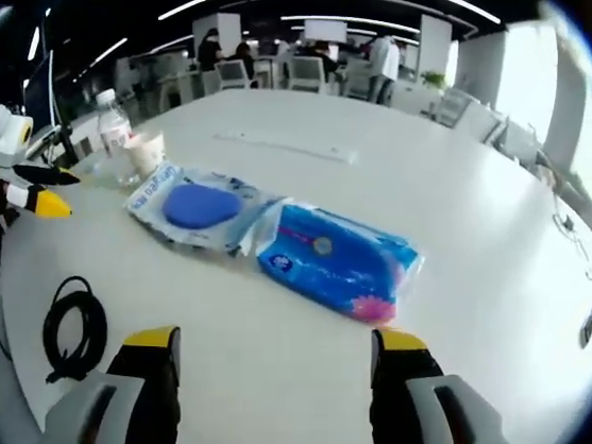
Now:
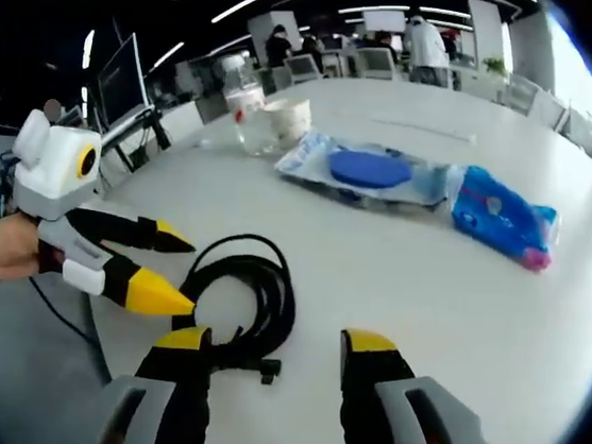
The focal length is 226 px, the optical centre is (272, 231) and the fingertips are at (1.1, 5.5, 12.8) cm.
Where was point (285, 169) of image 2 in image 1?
[132, 206]
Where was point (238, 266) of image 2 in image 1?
[76, 298]
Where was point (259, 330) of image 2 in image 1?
[80, 350]
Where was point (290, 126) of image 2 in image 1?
[142, 163]
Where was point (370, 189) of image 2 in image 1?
[185, 231]
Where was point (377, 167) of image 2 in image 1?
[205, 204]
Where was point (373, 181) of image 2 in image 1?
[192, 221]
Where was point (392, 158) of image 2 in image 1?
[232, 190]
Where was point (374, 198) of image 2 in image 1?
[181, 242]
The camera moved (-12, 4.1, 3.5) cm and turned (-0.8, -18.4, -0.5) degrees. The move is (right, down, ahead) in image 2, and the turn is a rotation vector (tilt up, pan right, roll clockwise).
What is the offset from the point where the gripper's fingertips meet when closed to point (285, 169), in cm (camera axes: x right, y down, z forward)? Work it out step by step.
Match in image 1: (132, 206)
Lens distortion: too large to triangulate
Depth by eye: about 28.7 cm
Right of the camera: about 1.7 cm
Down from the camera: about -8.2 cm
From the fingertips = (right, down, depth) - fingertips = (1.7, -8.2, 28.7) - (1.1, 5.5, 12.8) = (0.6, -13.7, 15.9) cm
If I closed now, would that point be between the fingertips? no
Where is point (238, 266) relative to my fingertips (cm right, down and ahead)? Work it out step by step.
Match in image 1: (76, 298)
Lens distortion: too large to triangulate
Depth by eye: about 19.4 cm
Right of the camera = (x - centre x) * depth / focal length = (238 - 272) * 19.4 / 226 = -2.9 cm
Down from the camera = (y - centre y) * depth / focal length = (266 - 231) * 19.4 / 226 = 3.0 cm
From the fingertips = (right, down, depth) - fingertips = (-2.9, 3.0, 19.4) - (1.1, 5.5, 12.8) = (-4.0, -2.5, 6.6) cm
If I closed now, would that point be between the fingertips? no
